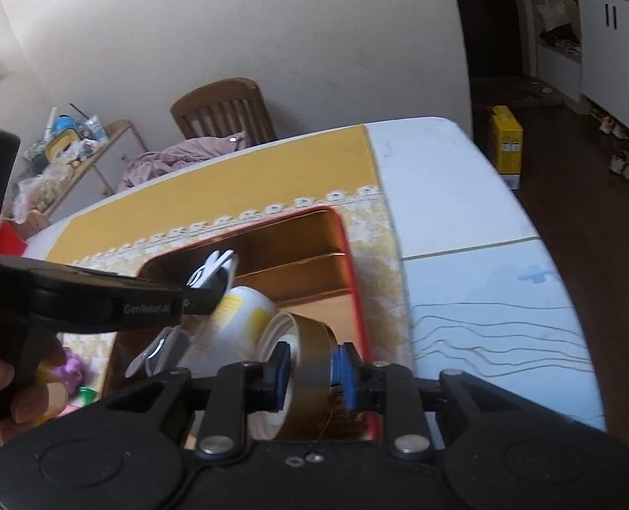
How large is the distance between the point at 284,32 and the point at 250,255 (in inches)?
38.73

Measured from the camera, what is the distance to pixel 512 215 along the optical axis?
10.73 inches

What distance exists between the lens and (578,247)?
100.6 cm

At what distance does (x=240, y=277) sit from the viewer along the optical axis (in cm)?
29.5

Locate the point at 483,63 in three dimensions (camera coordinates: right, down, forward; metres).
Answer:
(1.367, -1.588, 2.118)

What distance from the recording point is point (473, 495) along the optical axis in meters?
0.04

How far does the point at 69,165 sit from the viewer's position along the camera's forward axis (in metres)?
0.87

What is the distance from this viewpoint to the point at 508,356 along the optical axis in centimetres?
18.9

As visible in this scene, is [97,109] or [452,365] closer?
[452,365]

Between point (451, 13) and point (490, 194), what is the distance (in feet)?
3.14

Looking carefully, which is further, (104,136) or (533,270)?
(104,136)

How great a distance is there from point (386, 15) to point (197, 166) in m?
0.83

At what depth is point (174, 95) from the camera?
1069 millimetres

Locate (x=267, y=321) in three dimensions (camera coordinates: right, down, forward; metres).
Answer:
(-0.031, 0.043, 0.213)

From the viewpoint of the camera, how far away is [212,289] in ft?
0.73

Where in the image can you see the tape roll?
(296, 360)

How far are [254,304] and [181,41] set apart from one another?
114.1 cm

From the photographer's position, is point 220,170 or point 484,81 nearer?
point 220,170
